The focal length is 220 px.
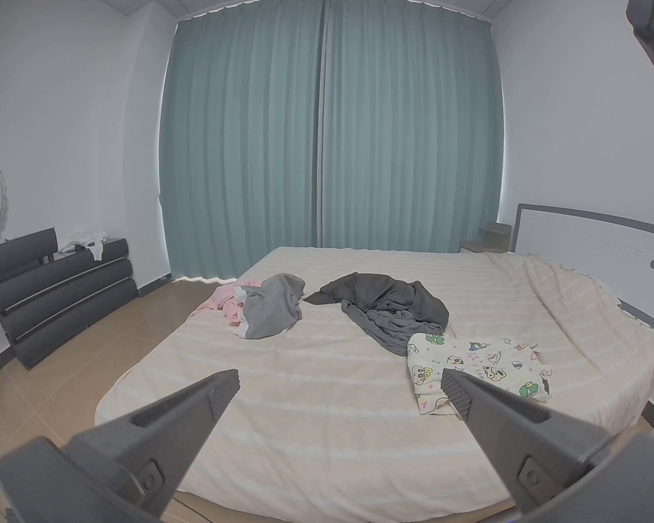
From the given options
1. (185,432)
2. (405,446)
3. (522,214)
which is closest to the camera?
(185,432)

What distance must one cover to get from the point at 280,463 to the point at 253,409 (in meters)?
0.112

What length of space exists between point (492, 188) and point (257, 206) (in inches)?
86.89

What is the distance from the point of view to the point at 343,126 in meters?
1.630

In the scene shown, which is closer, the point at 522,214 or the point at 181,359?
the point at 181,359

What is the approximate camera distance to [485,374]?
0.326 metres

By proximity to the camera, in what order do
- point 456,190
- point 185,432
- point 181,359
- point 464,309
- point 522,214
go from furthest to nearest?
1. point 456,190
2. point 522,214
3. point 464,309
4. point 181,359
5. point 185,432

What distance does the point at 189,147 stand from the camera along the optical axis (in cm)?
170.2

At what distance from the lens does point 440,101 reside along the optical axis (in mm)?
1497

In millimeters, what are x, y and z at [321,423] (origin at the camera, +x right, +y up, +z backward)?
(-13, -267, -306)

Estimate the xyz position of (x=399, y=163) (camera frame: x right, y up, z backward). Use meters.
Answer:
(0.603, 0.839, -1.689)

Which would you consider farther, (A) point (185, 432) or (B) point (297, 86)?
(B) point (297, 86)

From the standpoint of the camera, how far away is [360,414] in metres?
0.322

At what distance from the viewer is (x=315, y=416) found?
1.045ft

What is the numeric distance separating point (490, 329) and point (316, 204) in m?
1.562

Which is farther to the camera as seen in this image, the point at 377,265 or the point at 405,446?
the point at 377,265

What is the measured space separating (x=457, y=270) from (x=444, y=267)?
7.8 cm

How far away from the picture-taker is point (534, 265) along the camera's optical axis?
3.018 feet

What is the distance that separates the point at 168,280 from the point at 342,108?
2392 mm

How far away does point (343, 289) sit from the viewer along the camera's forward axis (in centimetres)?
73.7

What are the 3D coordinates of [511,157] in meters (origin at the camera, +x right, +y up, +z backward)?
(1.655, 0.965, -1.455)

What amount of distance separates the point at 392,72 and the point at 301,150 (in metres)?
1.068

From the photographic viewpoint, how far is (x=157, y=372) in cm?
37.7
